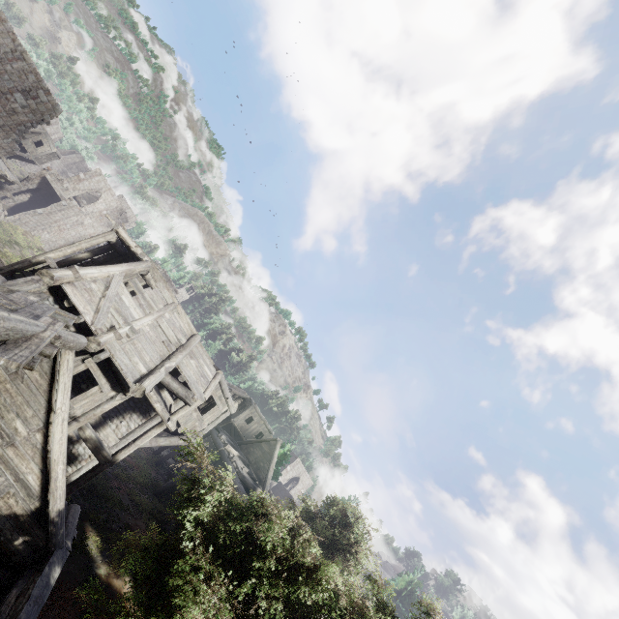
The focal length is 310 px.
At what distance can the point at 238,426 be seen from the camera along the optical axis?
35.3 m

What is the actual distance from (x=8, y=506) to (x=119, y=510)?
12.0 m

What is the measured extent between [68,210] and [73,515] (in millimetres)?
40178

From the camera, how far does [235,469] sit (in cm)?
2136

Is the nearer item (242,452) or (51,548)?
(51,548)

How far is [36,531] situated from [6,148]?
27299 millimetres

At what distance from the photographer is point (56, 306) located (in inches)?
421

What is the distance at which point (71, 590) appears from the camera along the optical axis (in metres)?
11.6

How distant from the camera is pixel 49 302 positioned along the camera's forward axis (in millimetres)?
10617

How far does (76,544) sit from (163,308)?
1066 cm

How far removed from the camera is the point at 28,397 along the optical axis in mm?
7684

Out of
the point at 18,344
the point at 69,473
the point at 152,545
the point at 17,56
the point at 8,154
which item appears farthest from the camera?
the point at 8,154

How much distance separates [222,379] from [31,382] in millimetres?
10436

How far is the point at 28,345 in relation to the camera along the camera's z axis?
4.75 m

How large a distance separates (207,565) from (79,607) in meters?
8.96

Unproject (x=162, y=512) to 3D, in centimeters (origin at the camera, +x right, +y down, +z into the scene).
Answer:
(-968, 1330, 2031)

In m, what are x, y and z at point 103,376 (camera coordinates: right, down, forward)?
(-7.53, 2.45, 11.28)

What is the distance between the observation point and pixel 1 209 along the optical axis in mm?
32594

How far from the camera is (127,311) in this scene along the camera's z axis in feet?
42.1

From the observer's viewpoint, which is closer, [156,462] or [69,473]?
[69,473]

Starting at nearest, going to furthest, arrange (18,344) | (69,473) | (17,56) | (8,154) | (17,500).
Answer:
(18,344) < (17,500) < (69,473) < (17,56) < (8,154)

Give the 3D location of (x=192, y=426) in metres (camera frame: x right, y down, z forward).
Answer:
(-6.43, 6.43, 17.08)

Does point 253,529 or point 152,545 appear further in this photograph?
point 152,545
